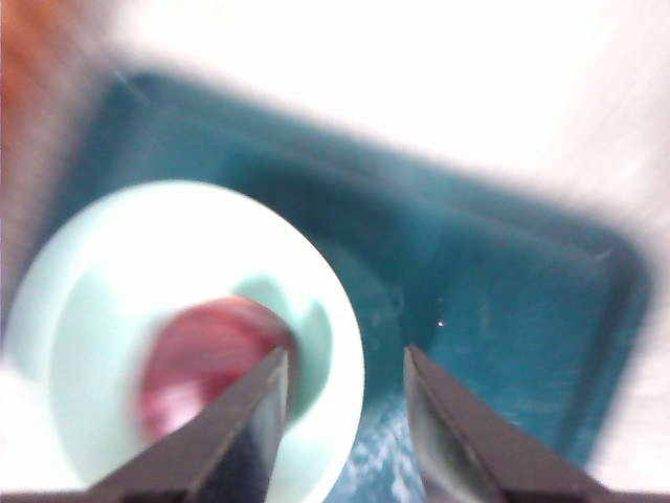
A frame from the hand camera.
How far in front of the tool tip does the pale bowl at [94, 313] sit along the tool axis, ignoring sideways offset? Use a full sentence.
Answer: Depth-wise, along the approach, the pale bowl at [94, 313] lies in front of the fingers by 6 cm.
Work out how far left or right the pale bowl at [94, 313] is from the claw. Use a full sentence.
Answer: Laterally, the pale bowl at [94, 313] lies away from the gripper tips by 10 cm left.
